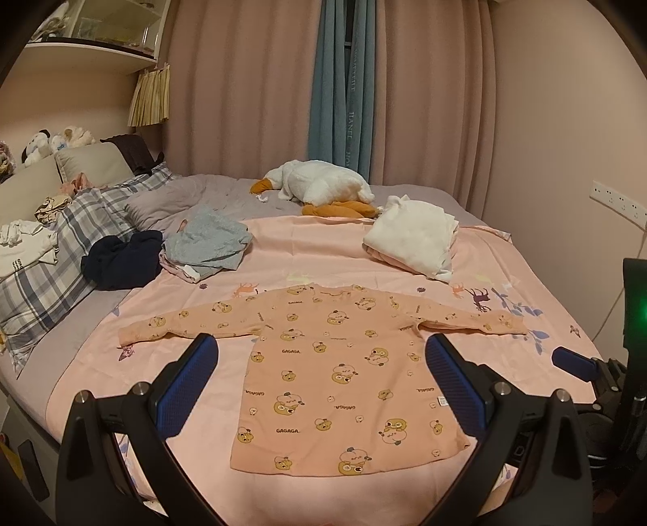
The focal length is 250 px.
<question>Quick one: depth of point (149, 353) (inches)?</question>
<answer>14.9 inches.</answer>
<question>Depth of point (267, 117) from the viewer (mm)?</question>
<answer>1231 millimetres.</answer>
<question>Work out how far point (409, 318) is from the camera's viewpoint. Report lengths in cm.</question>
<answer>48.5 centimetres.</answer>
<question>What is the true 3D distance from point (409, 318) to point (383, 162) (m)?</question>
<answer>1.126 metres.</answer>
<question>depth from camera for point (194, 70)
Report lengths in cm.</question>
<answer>101.9 centimetres.</answer>
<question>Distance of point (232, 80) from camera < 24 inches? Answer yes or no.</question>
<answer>No.</answer>
